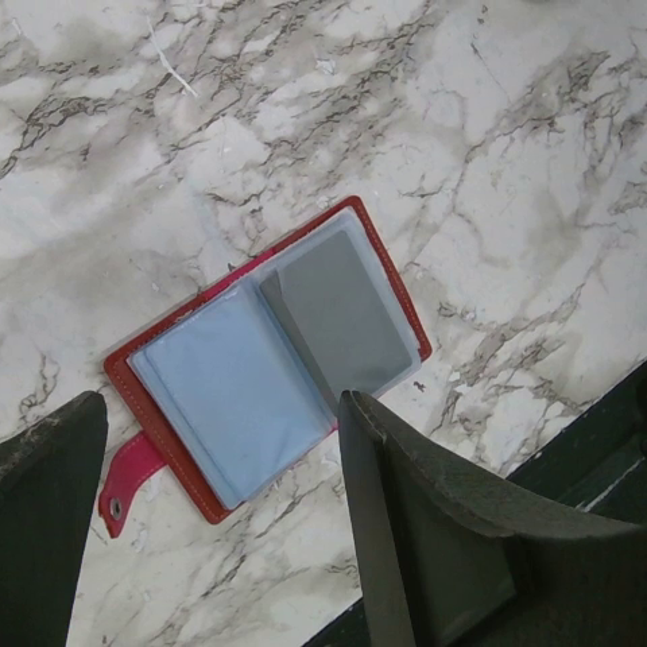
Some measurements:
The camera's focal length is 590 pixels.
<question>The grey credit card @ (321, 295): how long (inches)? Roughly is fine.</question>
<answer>approximately 3 inches</answer>
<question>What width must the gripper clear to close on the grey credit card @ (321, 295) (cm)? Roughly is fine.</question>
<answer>approximately 5 centimetres</answer>
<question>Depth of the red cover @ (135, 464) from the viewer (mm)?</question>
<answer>approximately 279 millimetres</answer>
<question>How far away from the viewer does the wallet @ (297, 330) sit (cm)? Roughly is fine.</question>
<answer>approximately 30 centimetres</answer>
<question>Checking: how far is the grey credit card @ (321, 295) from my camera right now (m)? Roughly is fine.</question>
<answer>approximately 0.30 metres</answer>
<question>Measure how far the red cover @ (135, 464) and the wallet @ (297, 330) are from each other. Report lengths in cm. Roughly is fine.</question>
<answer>approximately 10 centimetres</answer>
